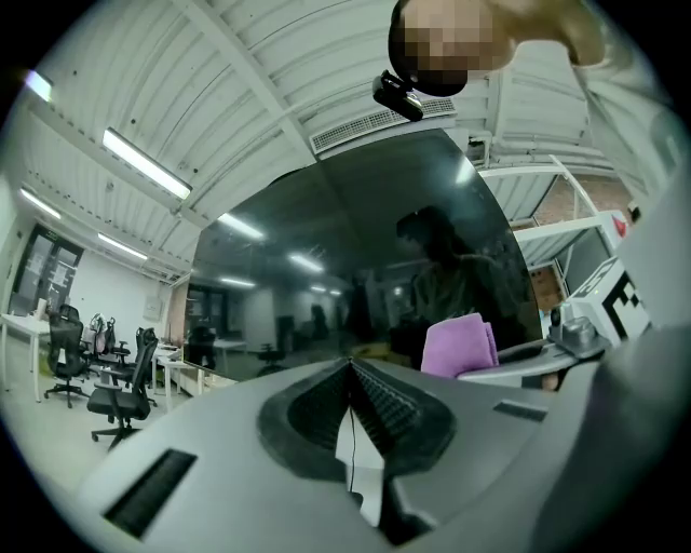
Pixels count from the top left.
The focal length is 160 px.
### Give me the depth of the point at 317,138.
Roughly 44.2 inches.

### checking depth order, the point at 320,269 or the point at 455,242 nearer the camera?
The point at 455,242, by the look of it.

### Is the point at 382,179 or is the point at 474,294 the farther one from the camera?
The more distant is the point at 382,179.

### How far into the scene is the point at 356,271, counting from the camera?
Close to 13.7 inches.

